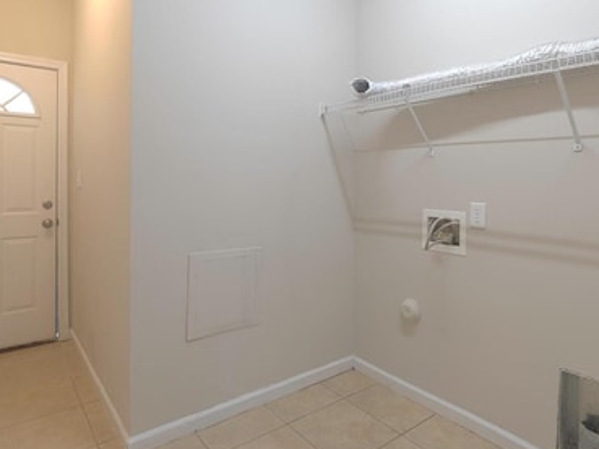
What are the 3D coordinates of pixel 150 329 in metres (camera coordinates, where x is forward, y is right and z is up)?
(1.84, -0.67, -0.46)

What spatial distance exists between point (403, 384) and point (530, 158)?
1399 mm

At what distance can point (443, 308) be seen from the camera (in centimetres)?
210

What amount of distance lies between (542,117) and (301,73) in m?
1.22

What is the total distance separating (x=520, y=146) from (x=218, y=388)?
1.83 meters

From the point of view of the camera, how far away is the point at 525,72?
1524mm

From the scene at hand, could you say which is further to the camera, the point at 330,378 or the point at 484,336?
the point at 330,378

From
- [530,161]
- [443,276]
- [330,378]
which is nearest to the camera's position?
[530,161]

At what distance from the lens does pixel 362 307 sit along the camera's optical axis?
2.56 metres

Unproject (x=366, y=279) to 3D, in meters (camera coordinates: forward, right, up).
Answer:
(2.51, 0.41, -0.32)

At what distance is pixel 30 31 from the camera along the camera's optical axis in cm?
269

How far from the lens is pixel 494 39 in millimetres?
1756

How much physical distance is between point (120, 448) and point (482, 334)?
173cm

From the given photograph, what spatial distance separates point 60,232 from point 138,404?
5.63 feet

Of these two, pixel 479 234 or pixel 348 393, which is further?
pixel 348 393

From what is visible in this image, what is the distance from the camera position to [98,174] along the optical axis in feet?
7.28

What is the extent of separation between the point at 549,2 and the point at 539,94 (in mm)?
390

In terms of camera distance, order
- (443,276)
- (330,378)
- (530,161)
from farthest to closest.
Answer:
(330,378), (443,276), (530,161)

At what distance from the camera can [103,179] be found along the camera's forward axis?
212 cm

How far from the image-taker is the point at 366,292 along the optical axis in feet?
8.28

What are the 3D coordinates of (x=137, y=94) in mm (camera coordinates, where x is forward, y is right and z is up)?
(1665, -707, 575)

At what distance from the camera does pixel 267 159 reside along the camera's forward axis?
2.09 metres
